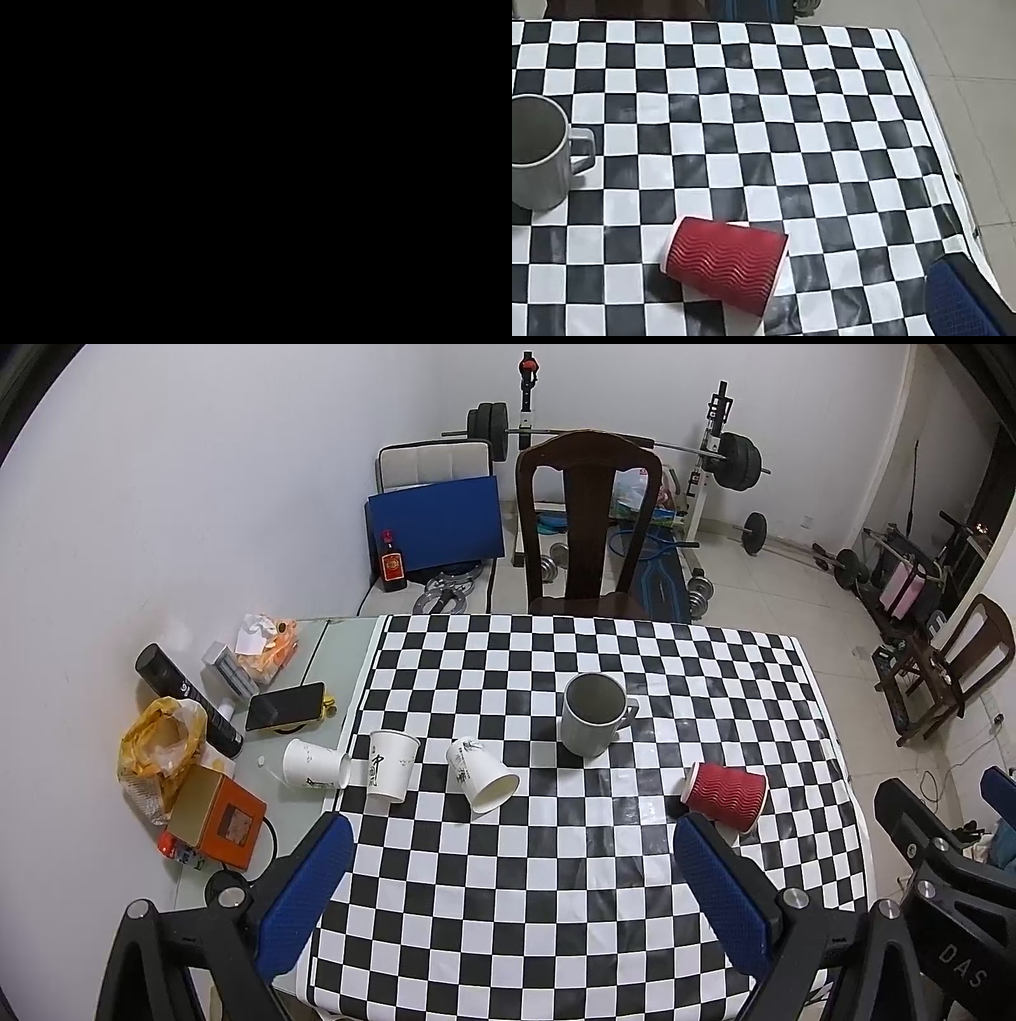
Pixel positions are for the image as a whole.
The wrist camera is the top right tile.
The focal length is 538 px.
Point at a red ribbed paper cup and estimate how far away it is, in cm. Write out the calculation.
Position in the image: (725, 263)
Endpoints: (671, 242), (777, 277)
Apparent span = sqrt((777 - 671)^2 + (277 - 242)^2) = 112 px
Physical span ≈ 10.4 cm
Depth = focal length * physical span / apparent span = 538 * 10.4 / 112 = 50.0 cm
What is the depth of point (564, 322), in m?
0.489
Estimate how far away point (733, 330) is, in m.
0.504
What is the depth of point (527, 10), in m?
1.505
